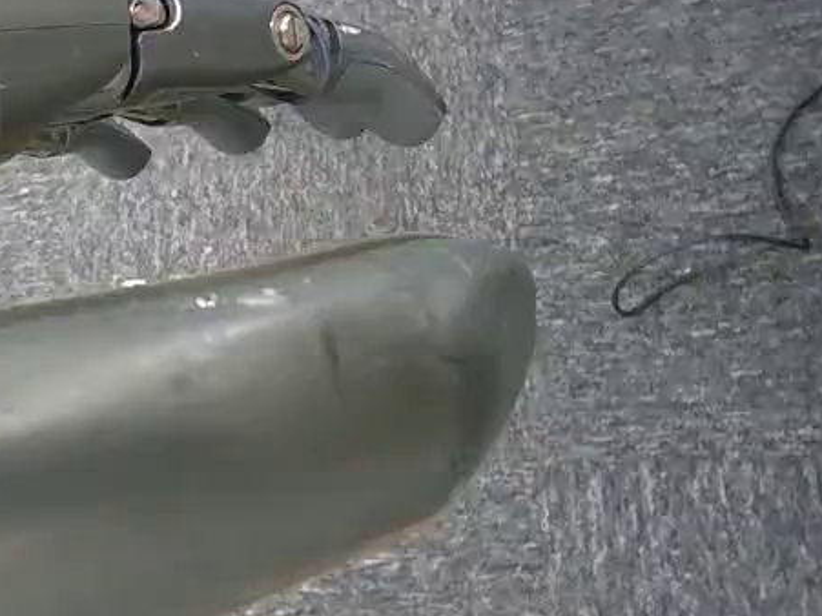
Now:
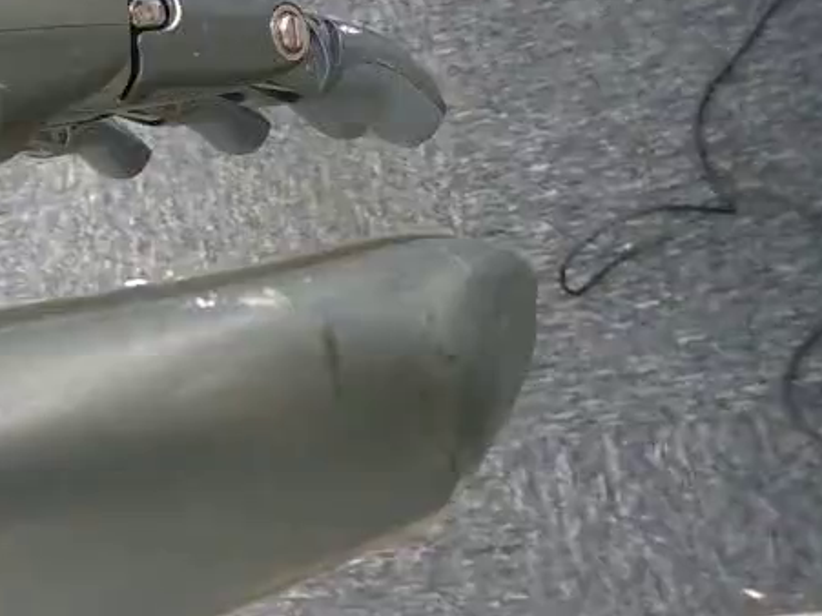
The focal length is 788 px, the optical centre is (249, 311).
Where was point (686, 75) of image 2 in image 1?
[769, 97]
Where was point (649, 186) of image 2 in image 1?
[717, 210]
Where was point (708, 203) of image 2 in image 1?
[778, 234]
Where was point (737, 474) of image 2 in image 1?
[778, 519]
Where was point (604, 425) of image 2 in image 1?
[642, 453]
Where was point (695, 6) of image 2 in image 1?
[787, 24]
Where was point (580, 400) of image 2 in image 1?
[620, 424]
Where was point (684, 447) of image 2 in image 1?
[724, 485]
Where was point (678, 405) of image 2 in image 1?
[723, 441]
